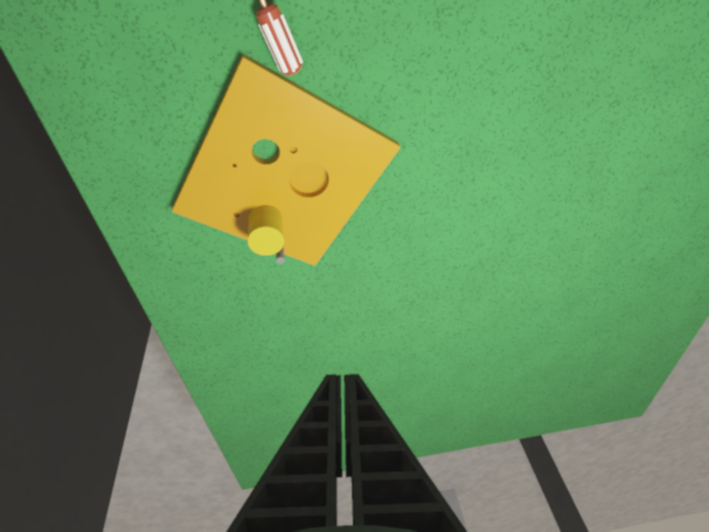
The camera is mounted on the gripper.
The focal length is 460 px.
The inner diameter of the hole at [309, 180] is 4.3 cm.
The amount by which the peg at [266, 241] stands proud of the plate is 4.1 cm.
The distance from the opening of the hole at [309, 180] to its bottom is 1.0 cm.
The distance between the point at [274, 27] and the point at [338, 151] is 13.2 cm.
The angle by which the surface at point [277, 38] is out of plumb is 84 degrees.
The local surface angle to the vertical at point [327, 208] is 90 degrees.
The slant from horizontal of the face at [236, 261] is 0 degrees.
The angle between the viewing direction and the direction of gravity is 42 degrees.
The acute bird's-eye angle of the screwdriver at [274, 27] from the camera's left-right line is 70 degrees.
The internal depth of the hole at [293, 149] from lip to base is 0.4 cm.
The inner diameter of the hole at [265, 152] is 2.9 cm.
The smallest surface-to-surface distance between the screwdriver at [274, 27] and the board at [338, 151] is 0.5 cm.
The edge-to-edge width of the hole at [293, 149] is 0.8 cm.
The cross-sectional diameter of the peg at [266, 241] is 3.8 cm.
